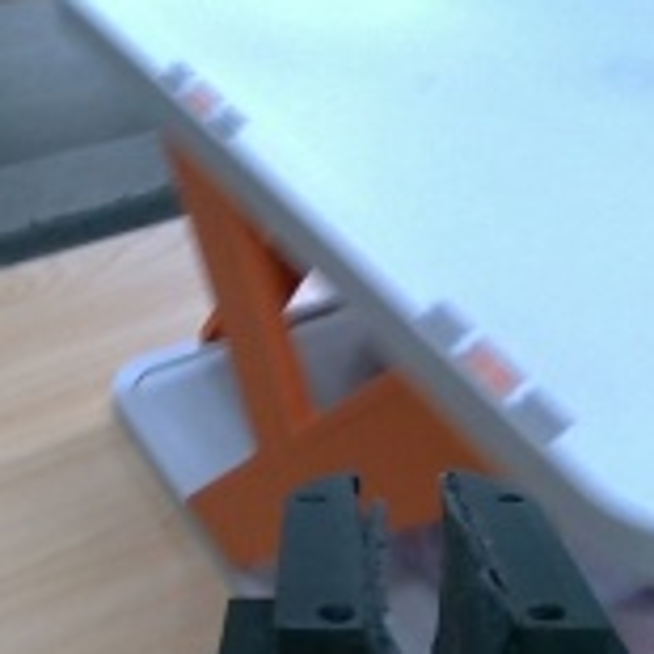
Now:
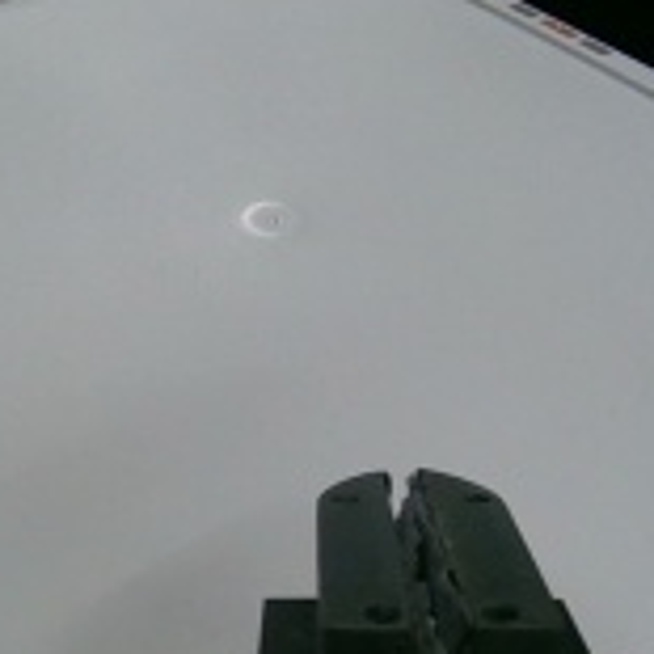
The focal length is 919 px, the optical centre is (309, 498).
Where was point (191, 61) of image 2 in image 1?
out of view
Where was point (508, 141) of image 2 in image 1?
out of view
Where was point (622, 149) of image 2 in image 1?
out of view
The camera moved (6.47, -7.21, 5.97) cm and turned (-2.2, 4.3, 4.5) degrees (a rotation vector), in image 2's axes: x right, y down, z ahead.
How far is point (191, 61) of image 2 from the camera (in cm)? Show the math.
Same point in image 1: out of view, so can't triangulate
Estimated depth ≈ 23.0 cm
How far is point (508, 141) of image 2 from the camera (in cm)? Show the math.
Same point in image 1: out of view, so can't triangulate
Estimated depth ≈ 21.6 cm
